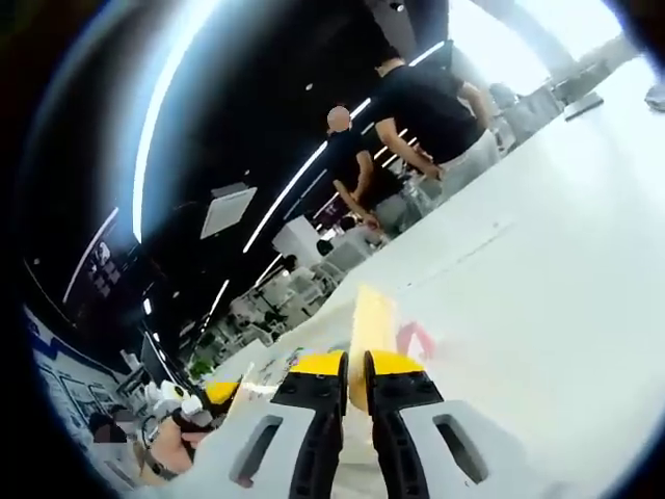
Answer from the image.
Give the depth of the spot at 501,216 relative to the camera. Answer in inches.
14.0 in.
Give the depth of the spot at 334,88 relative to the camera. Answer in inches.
102.1 in.
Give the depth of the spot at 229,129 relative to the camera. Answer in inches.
78.0 in.
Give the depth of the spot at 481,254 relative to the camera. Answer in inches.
12.4 in.
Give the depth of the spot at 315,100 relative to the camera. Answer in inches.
102.0 in.
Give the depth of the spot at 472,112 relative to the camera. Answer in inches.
34.0 in.
